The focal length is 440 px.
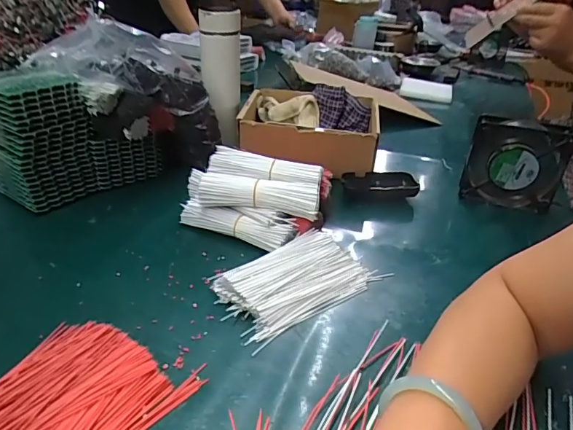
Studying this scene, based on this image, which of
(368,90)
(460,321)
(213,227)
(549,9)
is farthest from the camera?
(368,90)

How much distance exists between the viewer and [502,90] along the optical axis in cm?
129.3

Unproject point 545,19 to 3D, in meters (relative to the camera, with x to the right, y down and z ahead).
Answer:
(0.453, -0.342, 0.788)

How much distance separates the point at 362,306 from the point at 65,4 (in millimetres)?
793

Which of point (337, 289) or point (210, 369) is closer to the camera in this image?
point (210, 369)

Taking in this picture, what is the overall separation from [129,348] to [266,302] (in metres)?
0.132

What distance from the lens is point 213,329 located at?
413mm

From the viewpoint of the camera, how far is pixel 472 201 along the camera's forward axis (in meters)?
0.657

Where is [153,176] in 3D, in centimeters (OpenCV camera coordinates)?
(-20.7, -5.9, 67.2)

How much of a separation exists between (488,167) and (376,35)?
97.4 centimetres

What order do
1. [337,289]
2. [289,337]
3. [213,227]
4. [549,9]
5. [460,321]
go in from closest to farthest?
[460,321]
[289,337]
[337,289]
[213,227]
[549,9]

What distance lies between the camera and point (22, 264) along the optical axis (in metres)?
0.470

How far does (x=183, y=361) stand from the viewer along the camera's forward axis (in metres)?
0.376

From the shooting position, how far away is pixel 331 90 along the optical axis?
0.732m

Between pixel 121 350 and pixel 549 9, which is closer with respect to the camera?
pixel 121 350

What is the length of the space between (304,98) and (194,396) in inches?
22.14

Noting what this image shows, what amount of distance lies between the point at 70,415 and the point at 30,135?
1.197ft

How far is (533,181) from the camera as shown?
61.7 cm

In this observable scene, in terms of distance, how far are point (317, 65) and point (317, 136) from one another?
59.9cm

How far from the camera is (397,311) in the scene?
1.473ft

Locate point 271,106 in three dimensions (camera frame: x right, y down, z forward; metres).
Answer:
(-0.026, -0.192, 0.779)

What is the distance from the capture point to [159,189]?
64.1 cm

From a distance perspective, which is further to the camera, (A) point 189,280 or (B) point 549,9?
(B) point 549,9
